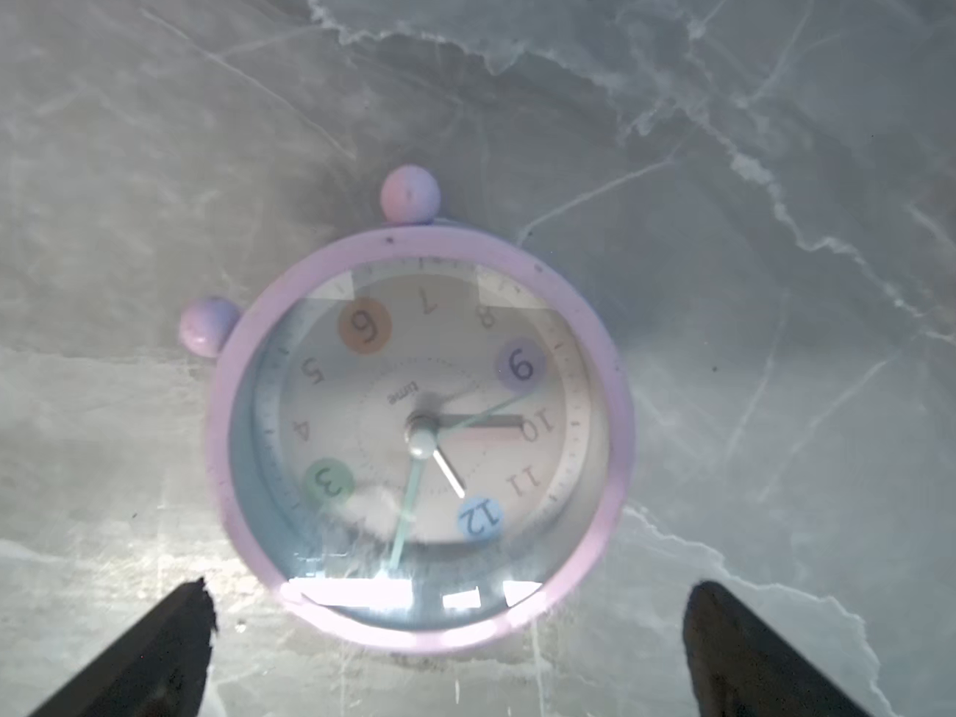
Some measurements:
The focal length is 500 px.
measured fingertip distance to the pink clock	1.3 inches
